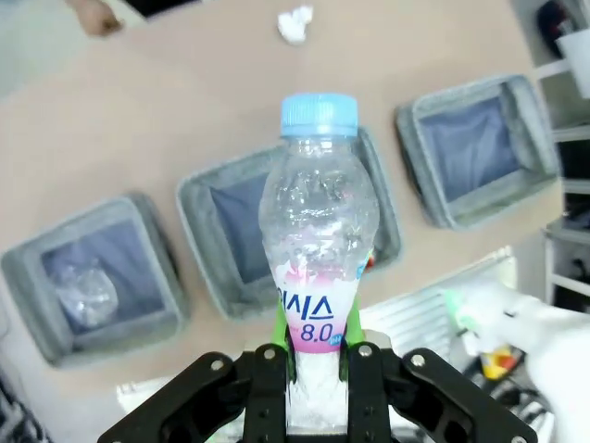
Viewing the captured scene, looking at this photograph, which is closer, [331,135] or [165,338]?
[331,135]

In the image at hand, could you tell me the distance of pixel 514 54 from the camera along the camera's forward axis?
555 millimetres

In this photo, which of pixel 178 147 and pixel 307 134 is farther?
pixel 178 147

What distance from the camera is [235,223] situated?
51.1cm

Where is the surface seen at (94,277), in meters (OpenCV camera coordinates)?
(-0.324, 0.089, 0.472)

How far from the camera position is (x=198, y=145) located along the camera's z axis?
49.7cm

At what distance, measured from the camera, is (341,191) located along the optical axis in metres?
0.108

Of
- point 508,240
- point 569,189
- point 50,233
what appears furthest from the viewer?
point 569,189

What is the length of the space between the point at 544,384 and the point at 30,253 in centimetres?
90.4

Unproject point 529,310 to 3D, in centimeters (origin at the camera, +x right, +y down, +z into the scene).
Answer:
(48.4, 18.1, 55.8)

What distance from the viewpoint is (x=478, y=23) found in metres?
0.536

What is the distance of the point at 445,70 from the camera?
53.7 centimetres

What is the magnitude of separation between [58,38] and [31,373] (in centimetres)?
179.5

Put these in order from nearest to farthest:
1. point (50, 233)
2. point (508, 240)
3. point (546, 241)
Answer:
point (50, 233)
point (508, 240)
point (546, 241)

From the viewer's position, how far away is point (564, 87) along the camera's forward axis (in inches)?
58.64

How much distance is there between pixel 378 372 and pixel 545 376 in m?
0.529

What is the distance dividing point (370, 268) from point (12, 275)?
58.6 cm

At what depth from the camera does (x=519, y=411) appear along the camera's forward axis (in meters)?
0.742

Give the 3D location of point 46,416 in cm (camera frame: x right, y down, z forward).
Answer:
(-155.8, 120.9, 141.2)

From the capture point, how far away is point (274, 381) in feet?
0.310

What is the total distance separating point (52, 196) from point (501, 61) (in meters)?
0.900

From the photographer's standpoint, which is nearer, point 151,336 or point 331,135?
point 331,135

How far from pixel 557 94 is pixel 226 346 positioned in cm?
219.1
